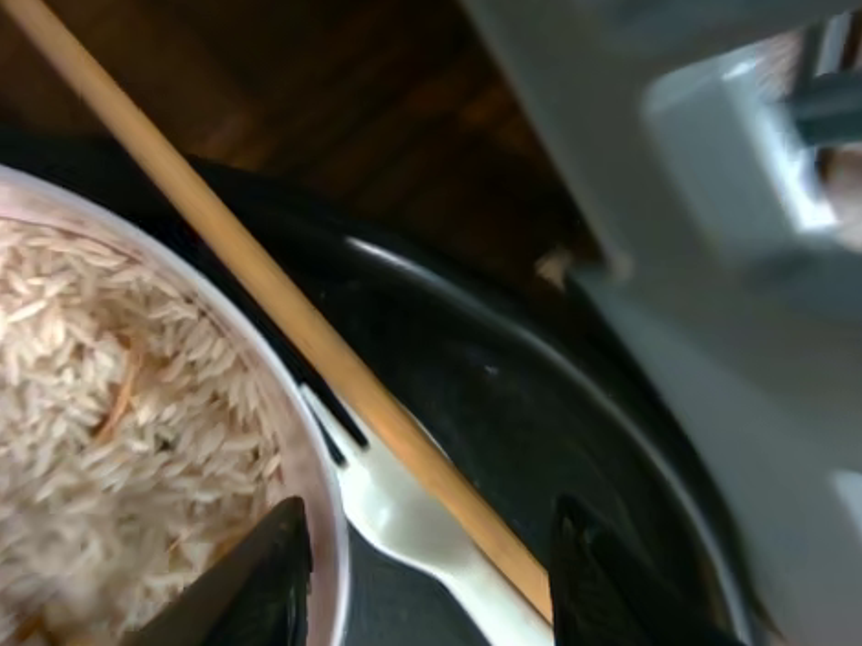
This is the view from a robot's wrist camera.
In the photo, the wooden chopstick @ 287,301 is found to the left of the gripper.
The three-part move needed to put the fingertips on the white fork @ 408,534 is 0.005 m to the left, 0.036 m down and 0.033 m forward.
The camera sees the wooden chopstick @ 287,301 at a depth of 0.111 m.
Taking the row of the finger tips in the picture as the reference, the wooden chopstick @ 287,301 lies above it.
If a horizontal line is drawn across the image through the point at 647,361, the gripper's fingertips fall below it.
